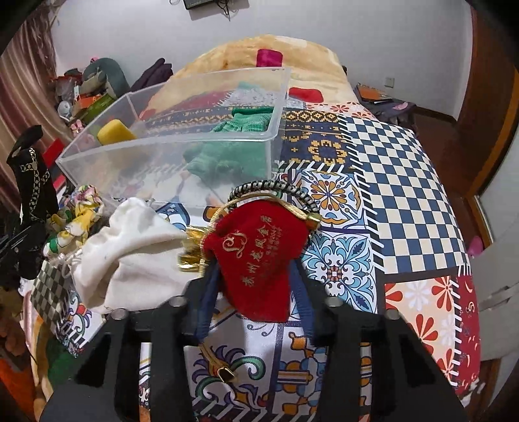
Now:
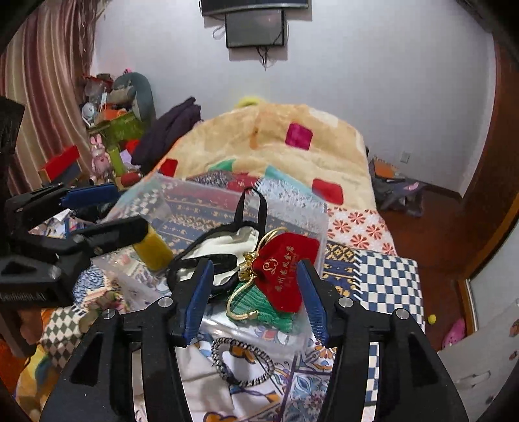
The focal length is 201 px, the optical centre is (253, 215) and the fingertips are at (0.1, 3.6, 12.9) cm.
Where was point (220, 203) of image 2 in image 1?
[192, 107]
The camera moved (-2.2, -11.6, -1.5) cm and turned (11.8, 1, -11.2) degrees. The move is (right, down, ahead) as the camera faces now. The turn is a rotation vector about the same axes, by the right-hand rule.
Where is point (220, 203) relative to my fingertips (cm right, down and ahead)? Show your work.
In image 1: (192, 107)
Lens distortion: too large to triangulate
Estimated depth ~ 29.9 cm
Right of the camera = (x - centre x) * depth / focal length = (220 - 253) * 29.9 / 201 = -4.9 cm
Down from the camera = (y - centre y) * depth / focal length = (203 - 215) * 29.9 / 201 = -1.8 cm
From the fingertips = (right, down, depth) - fingertips = (-4.9, -1.8, 29.9) - (0.1, 3.6, 12.9) = (-5.0, -5.4, 17.0) cm
Between the fingers? no
